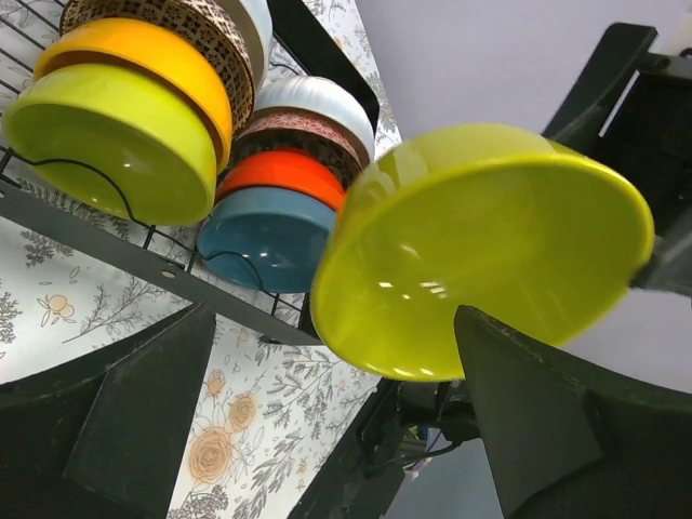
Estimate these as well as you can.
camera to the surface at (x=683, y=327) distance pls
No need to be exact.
~54 cm
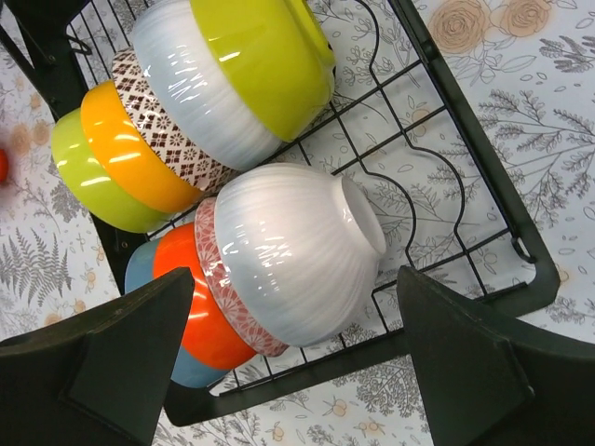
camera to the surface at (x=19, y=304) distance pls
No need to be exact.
~47 cm
